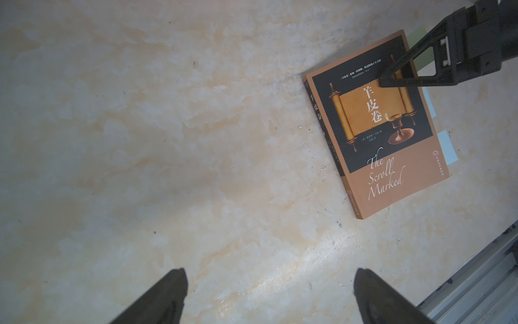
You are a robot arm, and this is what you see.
Drag the book seen at <380, 134> horizontally toward the nearest side edge of the frame. Which of its sides is at the front, left or right? Return JSON.

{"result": "right"}

To tow the book seen at <380, 134> closer to the centre of the photo, which side of it should the rope be tied to, left or right? Return JSON.

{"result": "left"}

